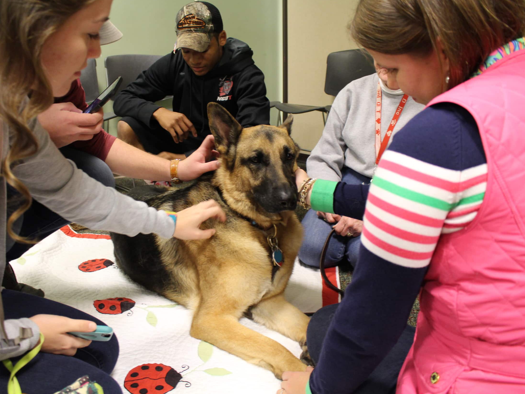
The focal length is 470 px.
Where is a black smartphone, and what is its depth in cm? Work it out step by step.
Pixel: (104, 96)
Opposite edges: (82, 112), (123, 78)
Size in the image = √((123 − 82)² + (112 − 78)²) = 53 px
True size ≈ 12.4 cm
Distance from the camera = focal length × true size / size in the image = 470 × 12.4 / 53 = 110.0 cm
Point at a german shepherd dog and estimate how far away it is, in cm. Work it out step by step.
Pixel: (234, 245)
Opposite edges: (229, 351), (236, 122)
Size in the image = √((236 − 229)² + (351 − 122)²) = 229 px
True size ≈ 59.0 cm
Distance from the camera = focal length × true size / size in the image = 470 × 59.0 / 229 = 121.1 cm
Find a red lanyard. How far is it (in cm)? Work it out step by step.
Pixel: (392, 123)
Opposite edges: (375, 169), (379, 80)
Size in the image = √((379 − 375)² + (169 − 80)²) = 89 px
True size ≈ 27.0 cm
Distance from the camera = focal length × true size / size in the image = 470 × 27.0 / 89 = 142.6 cm
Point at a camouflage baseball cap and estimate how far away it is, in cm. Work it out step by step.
Pixel: (197, 25)
Opposite edges: (174, 51), (212, 4)
Size in the image = √((212 − 174)² + (51 − 4)²) = 60 px
True size ≈ 22.7 cm
Distance from the camera = focal length × true size / size in the image = 470 × 22.7 / 60 = 177.8 cm
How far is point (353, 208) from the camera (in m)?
0.99
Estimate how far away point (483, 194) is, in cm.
60.5
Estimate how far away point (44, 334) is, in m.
0.83
